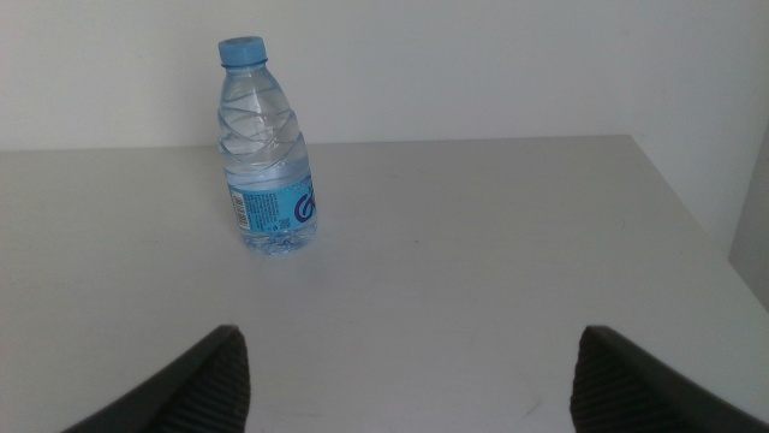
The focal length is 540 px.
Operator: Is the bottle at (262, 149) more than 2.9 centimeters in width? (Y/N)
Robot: Y
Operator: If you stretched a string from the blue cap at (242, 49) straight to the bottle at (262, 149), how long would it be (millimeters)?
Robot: 68 millimeters
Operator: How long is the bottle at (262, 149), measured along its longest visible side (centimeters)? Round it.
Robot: 17 centimeters
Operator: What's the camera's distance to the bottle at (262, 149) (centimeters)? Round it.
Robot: 39 centimeters
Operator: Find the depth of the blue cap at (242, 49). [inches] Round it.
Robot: 14 inches
